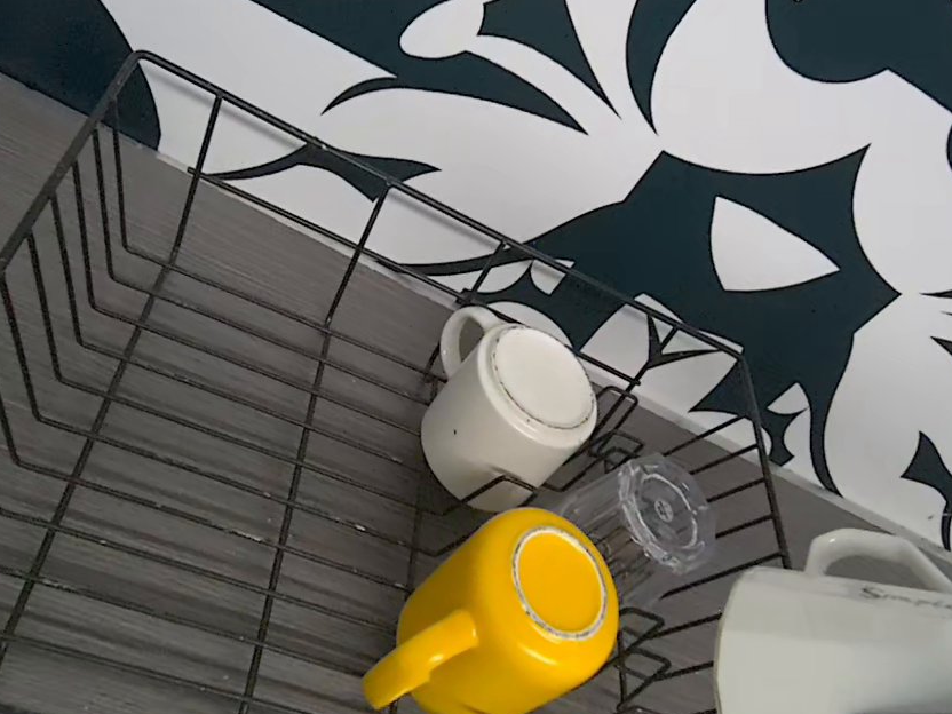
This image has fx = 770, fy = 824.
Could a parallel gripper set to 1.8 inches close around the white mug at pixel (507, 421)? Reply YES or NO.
NO.

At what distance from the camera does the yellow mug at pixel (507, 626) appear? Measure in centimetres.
Its depth is about 32.7 centimetres.

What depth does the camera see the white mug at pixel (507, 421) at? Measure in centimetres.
42.6 centimetres or so.

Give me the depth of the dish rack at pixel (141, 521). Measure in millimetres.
Roughly 402 millimetres from the viewpoint.

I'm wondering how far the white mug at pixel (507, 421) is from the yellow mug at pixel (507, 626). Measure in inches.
Around 5.0 inches, point to point.

